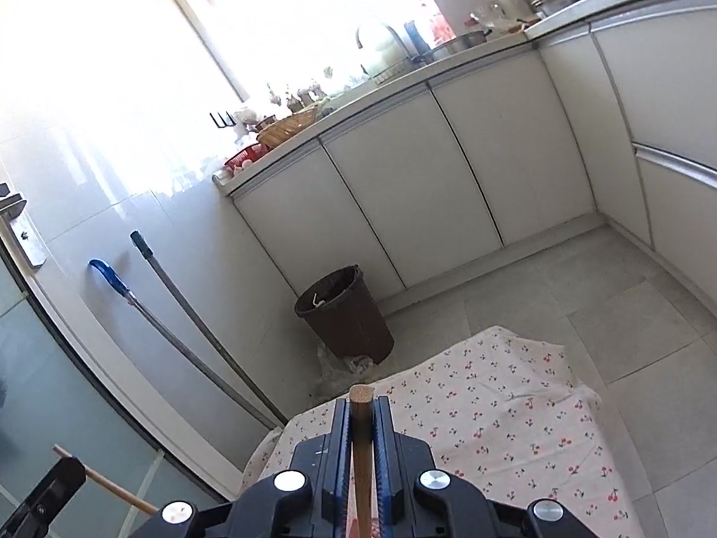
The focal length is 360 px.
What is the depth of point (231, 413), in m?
0.89
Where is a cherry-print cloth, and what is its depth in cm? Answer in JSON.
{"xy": [501, 409], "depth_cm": 49.9}
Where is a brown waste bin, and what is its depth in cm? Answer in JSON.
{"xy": [340, 308], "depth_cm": 113.2}
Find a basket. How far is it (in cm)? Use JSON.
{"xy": [281, 130], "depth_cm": 118.9}
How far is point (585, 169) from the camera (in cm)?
103.3
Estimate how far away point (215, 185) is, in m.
1.20
